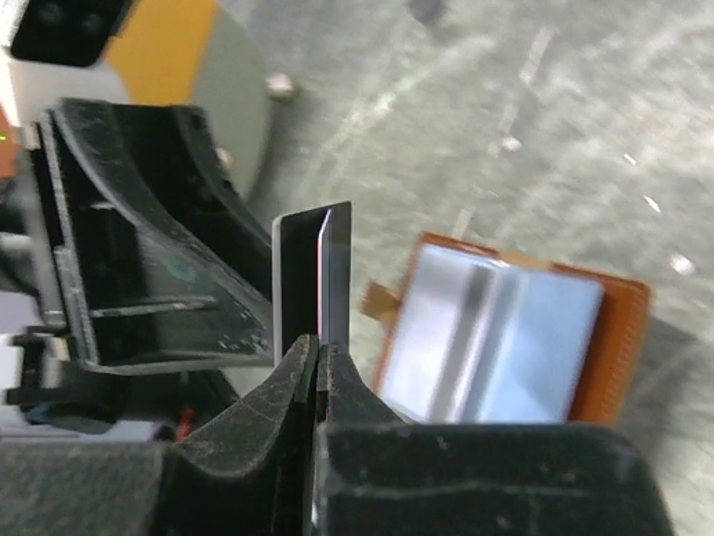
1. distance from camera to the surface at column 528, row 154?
28.9 cm
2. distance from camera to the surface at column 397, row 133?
37.3 cm
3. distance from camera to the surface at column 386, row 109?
38.6 cm
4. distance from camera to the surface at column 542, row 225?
27.4 cm
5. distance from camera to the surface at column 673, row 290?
22.3 cm
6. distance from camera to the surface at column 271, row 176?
49.1 cm
